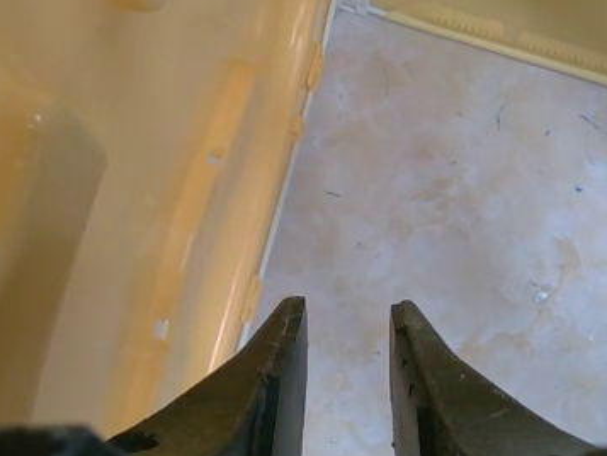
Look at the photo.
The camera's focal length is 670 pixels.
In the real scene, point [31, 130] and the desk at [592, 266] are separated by 29 centimetres, point to point.
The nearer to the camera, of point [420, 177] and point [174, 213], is point [174, 213].
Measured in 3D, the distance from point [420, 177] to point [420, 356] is 25 centimetres.
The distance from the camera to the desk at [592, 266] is 34 centimetres.
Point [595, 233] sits 34 centimetres from the camera.
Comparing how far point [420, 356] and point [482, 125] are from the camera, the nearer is point [420, 356].
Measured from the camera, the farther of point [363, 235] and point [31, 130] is point [363, 235].
